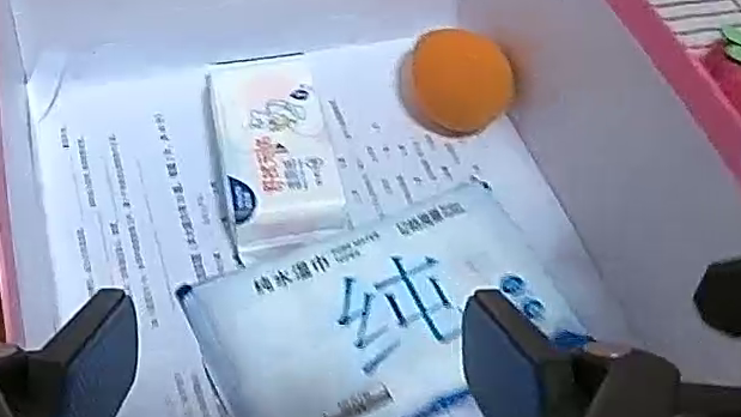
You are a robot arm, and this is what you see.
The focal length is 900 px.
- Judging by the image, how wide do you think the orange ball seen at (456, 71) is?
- 4.6 centimeters wide.
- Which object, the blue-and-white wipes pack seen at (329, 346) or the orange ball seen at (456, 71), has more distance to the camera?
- My answer is the orange ball.
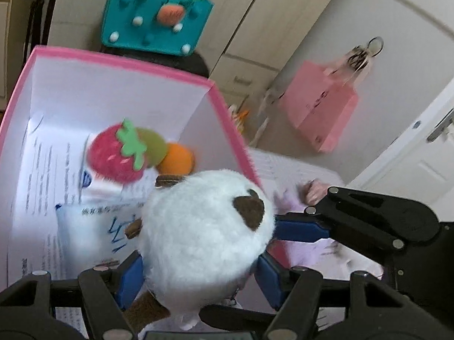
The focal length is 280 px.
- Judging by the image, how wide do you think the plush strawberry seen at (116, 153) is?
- 5.3 centimeters wide.
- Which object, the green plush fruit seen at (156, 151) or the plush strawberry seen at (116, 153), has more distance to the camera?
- My answer is the green plush fruit.
